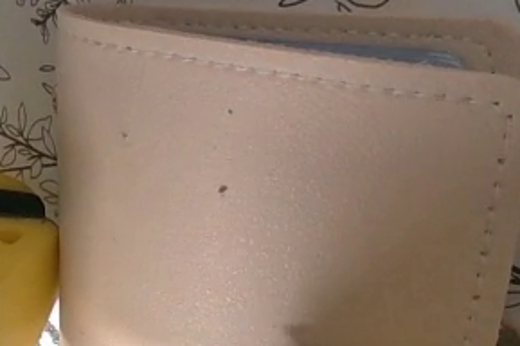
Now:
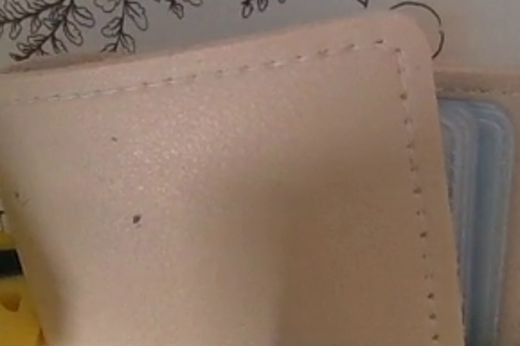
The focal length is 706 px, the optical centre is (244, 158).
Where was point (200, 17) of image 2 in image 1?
out of view
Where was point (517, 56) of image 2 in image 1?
out of view
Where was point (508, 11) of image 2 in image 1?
out of view
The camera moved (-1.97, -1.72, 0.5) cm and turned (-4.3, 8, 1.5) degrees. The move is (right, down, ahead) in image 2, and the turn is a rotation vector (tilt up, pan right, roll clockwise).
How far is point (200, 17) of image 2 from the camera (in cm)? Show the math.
Match in image 1: out of view, so can't triangulate
Depth by eye: about 10.6 cm
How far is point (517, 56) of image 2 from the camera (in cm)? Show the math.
Match in image 1: out of view, so can't triangulate
Depth by eye: about 9.2 cm
